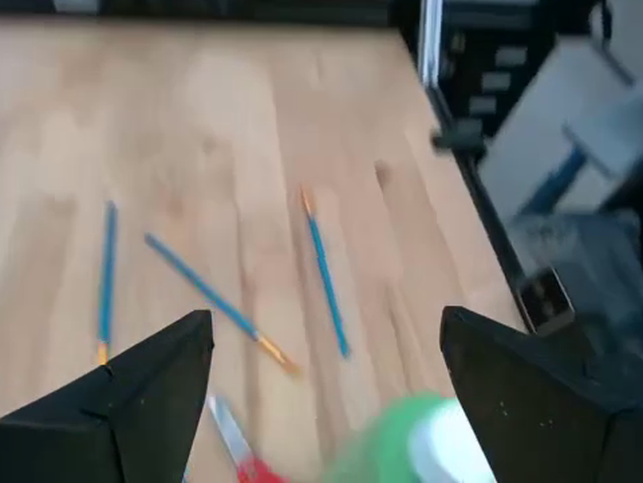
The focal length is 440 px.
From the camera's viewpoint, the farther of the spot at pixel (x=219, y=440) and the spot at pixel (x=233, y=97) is the spot at pixel (x=233, y=97).
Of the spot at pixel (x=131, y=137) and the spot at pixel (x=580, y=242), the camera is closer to the spot at pixel (x=131, y=137).
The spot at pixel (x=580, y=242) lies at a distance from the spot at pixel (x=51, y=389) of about 27 inches.
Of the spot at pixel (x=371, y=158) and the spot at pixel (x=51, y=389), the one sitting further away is the spot at pixel (x=371, y=158).
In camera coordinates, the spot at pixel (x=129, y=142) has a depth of 16 inches.
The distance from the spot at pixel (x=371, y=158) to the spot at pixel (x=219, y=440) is 12 inches.
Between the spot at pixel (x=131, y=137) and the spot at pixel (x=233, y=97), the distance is 5 inches.
